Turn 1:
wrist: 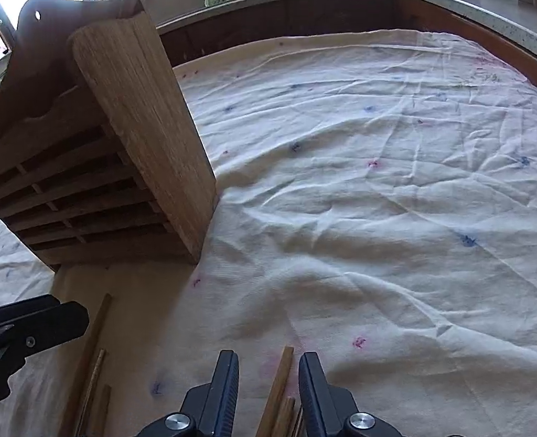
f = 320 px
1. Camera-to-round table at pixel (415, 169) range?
0.190 meters
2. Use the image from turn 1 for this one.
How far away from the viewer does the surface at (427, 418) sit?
0.094 meters
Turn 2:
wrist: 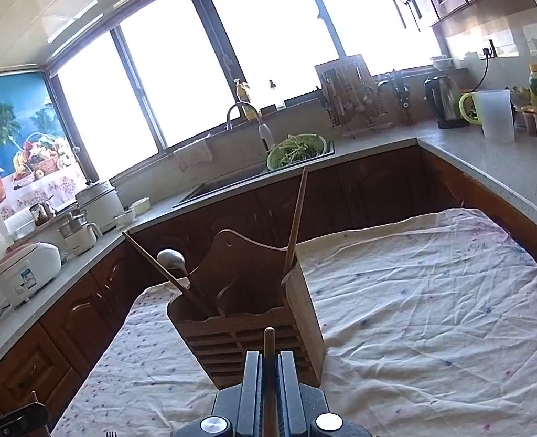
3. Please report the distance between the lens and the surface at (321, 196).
1.343 meters
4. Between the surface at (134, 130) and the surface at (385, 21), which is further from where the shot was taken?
the surface at (134, 130)
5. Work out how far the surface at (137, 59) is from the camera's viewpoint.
1.983 meters
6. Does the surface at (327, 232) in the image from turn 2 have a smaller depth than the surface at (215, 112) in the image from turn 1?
no
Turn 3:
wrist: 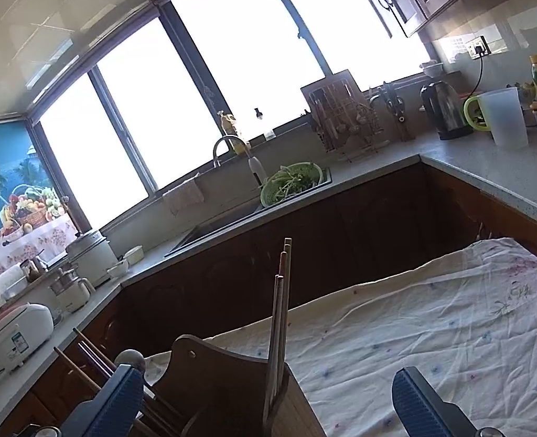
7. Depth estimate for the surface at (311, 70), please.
1.729 meters
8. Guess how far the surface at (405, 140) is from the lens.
1.404 meters
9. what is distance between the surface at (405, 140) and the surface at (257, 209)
0.785 meters
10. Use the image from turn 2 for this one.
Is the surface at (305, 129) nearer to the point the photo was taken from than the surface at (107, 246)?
no
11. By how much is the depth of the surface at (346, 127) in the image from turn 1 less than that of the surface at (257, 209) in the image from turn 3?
1.311 meters
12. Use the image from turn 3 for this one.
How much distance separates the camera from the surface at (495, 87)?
1.113 meters
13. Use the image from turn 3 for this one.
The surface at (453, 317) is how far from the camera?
0.353 meters
